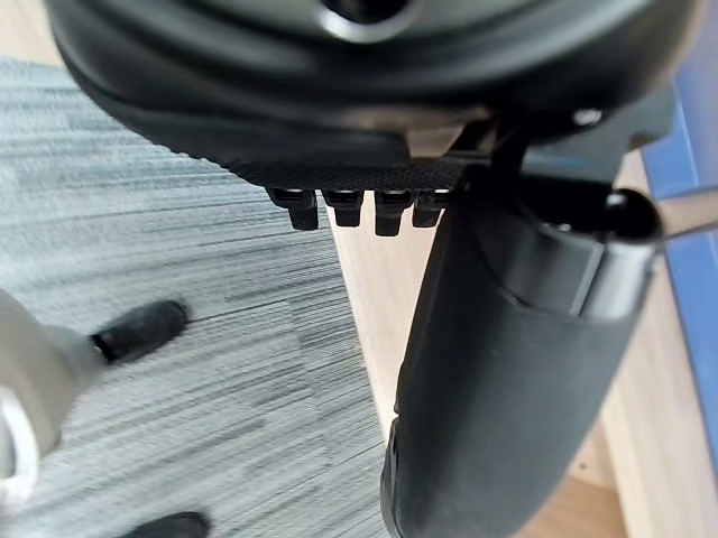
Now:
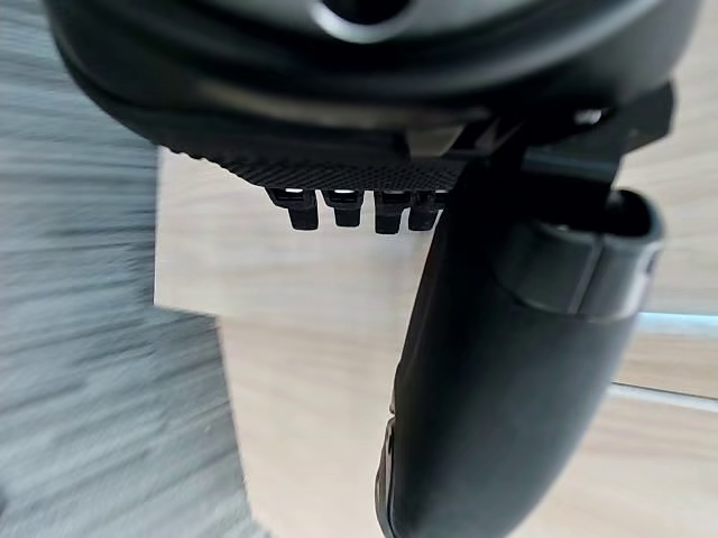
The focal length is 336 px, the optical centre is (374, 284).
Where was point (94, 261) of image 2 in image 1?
[265, 315]
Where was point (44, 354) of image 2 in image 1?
[235, 398]
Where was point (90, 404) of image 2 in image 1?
[270, 441]
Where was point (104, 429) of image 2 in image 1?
[282, 465]
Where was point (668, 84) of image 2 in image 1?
on the gripper
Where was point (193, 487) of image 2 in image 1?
[360, 527]
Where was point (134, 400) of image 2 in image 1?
[303, 438]
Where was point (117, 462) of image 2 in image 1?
[294, 497]
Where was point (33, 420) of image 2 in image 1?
[229, 457]
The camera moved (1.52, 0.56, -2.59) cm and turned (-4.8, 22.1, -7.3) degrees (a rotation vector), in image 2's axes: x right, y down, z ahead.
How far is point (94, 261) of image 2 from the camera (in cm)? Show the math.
Same point in image 1: (265, 315)
Lens distortion: small
Corrected for the turn = (265, 315) rotated by (4.8, -22.1, 7.3) degrees = (90, 263)
Parallax in x = 90 - 94 = -4 px, too small to triangulate
Estimated depth ≈ 52.6 cm
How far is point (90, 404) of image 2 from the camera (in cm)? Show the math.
Same point in image 1: (270, 441)
Lens distortion: small
Corrected for the turn = (270, 441) rotated by (4.8, -22.1, 7.3) degrees = (84, 414)
Parallax in y = 414 - 404 = 10 px
Pixels from centre = 414 - 284 = 130 px
Depth = (focal length * move down - pixels from centre * move ahead) / parallax = (336 * 0.56 - 130 * (-2.59)) / 10 = (188.16 - (-336.7)) / 10 = 524.86 / 10 = 52.5 cm
